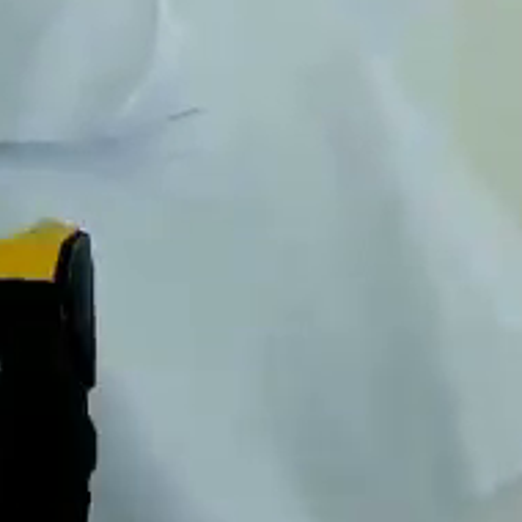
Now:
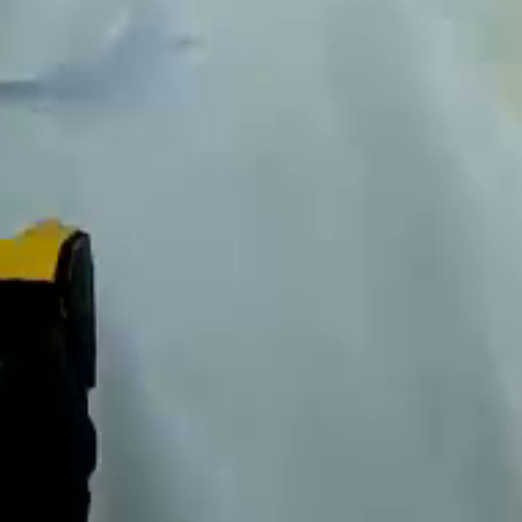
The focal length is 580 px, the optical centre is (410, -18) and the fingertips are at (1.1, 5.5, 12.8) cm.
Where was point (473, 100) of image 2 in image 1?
[432, 169]
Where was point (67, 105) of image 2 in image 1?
[68, 162]
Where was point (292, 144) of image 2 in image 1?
[274, 202]
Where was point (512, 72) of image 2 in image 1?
[465, 147]
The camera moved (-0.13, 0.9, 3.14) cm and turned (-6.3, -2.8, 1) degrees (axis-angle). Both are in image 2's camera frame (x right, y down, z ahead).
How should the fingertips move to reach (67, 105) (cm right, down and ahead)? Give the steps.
Match in image 1: (68, 162)
Lens distortion: too large to triangulate
Estimated depth ≈ 17.9 cm
Right of the camera ≈ -12.3 cm
Down from the camera ≈ 4.4 cm
Offset = (right, down, depth) - fingertips = (-12.3, 4.4, 17.9) - (1.1, 5.5, 12.8) = (-13.4, -1.1, 5.1) cm
Between the fingers? no
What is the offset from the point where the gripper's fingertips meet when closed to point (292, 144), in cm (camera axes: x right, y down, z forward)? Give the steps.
Match in image 1: (274, 202)
Lens distortion: too large to triangulate
Estimated depth ≈ 17.7 cm
Right of the camera ≈ -3.7 cm
Down from the camera ≈ 5.2 cm
Offset = (right, down, depth) - fingertips = (-3.7, 5.2, 17.7) - (1.1, 5.5, 12.8) = (-4.8, -0.3, 4.9) cm
Between the fingers? no
